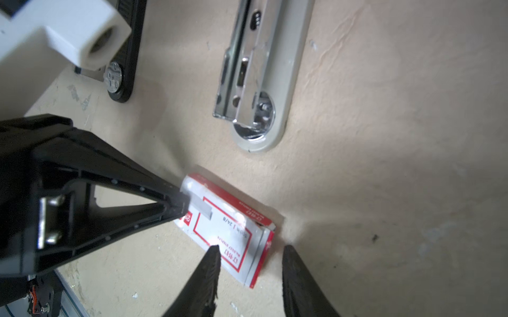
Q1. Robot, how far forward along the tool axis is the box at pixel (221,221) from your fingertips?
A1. about 1.0 in

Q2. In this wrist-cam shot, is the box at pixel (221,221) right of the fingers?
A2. no

